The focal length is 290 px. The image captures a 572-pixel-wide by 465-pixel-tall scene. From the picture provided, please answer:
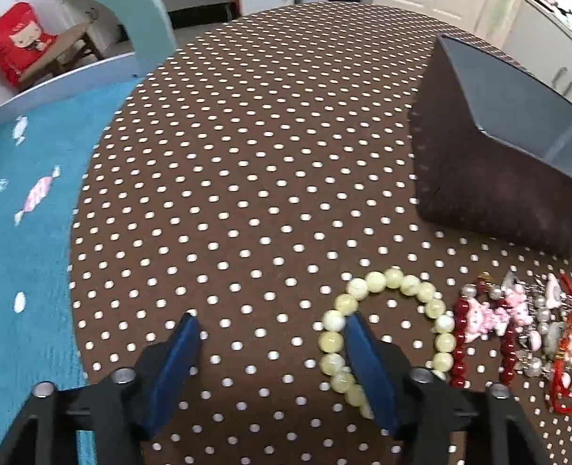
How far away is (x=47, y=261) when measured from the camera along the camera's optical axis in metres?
0.421

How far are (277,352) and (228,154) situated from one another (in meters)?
0.113

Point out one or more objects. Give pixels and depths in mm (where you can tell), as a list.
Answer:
- pale bead bracelet [385, 319]
- grey box [507, 187]: 107 mm

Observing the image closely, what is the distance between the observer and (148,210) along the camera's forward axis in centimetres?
15.0

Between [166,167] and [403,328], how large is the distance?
0.518ft

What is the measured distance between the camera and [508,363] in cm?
11.0

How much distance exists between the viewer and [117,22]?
153.9 cm

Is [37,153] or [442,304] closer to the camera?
[442,304]

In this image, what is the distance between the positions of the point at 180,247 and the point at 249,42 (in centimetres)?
20.7

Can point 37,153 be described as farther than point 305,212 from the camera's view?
Yes

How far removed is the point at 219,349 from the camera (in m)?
0.120

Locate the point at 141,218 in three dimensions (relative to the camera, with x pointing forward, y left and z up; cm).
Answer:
(14.7, 8.0, 0.8)

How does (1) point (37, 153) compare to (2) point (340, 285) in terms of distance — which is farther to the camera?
(1) point (37, 153)

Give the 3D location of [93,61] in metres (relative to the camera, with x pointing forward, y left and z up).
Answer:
(1.259, 1.151, 1.070)

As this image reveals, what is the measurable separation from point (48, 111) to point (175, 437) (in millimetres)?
957

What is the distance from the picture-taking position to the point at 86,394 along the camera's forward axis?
2.32 inches

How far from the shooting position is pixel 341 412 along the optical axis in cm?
10.8

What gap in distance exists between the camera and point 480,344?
11.9 centimetres
